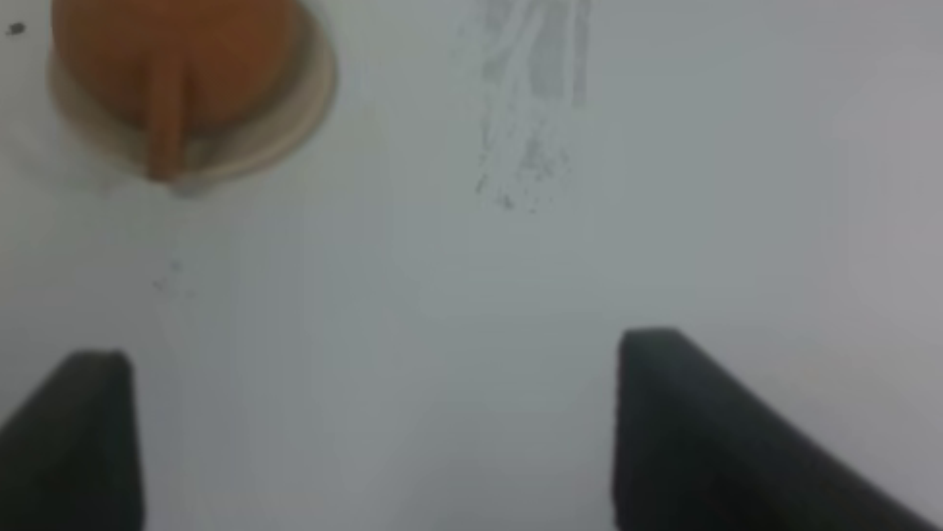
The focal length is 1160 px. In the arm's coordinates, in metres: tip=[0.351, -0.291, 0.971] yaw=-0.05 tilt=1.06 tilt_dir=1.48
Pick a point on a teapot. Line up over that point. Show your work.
Teapot: pixel (173, 8)
Where the gripper would land: below the picture
Error right in the picture ≈ -0.042 m
Error up in the picture ≈ 0.219 m
Picture right, in the arm's axes = (cos(yaw), sin(yaw)) = (cos(-0.05), sin(-0.05)) = (0.999, -0.050)
Picture up, in the arm's axes = (-sin(yaw), cos(yaw)) = (0.050, 0.999)
Move = error right × picture right + error up × picture up = -0.042 × (0.999, -0.050) + 0.219 × (0.050, 0.999) = (-0.031, 0.221) m
Goal = tip + move = (0.351, -0.291) + (-0.031, 0.221) = (0.320, -0.070) m
Distance to move = √((-0.031)² + 0.221²) = 0.223 m
Already lined up (within 0.02 m)? 0.223 ≥ 0.02, so no
